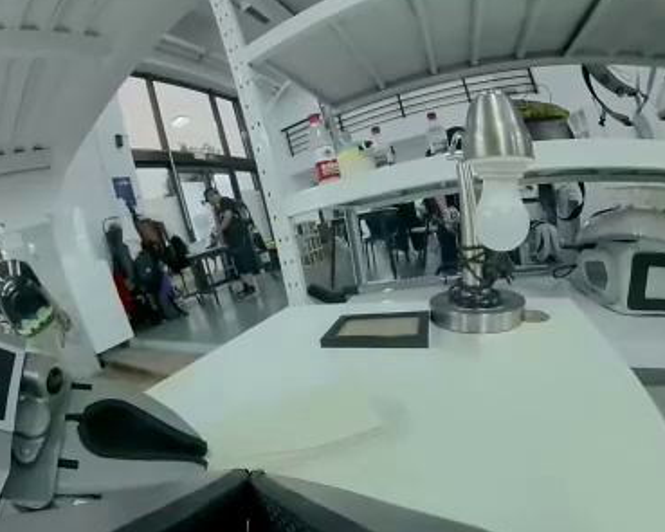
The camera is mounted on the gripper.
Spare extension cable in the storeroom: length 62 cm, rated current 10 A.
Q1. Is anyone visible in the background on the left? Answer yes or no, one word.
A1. Yes

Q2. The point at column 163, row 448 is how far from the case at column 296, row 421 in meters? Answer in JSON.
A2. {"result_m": 0.12}

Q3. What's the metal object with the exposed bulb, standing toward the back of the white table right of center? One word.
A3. Lamp

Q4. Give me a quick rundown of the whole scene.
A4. A white tabletop fills the foreground, with a silver lamp and a dark-framed flat item on it, and white metal shelving behind holding a few bottles. Parts of the gripper show along the bottom and left edges. In the background there's an open room with tall windows, tables, bags and a person in dark clothes.

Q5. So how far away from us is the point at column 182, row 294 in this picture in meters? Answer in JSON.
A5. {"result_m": 3.51}

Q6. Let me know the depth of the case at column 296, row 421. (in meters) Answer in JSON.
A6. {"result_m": 0.21}

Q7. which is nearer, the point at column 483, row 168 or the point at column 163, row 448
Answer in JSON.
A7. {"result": "point at column 163, row 448"}

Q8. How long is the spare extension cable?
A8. The spare extension cable is 62 cm long.

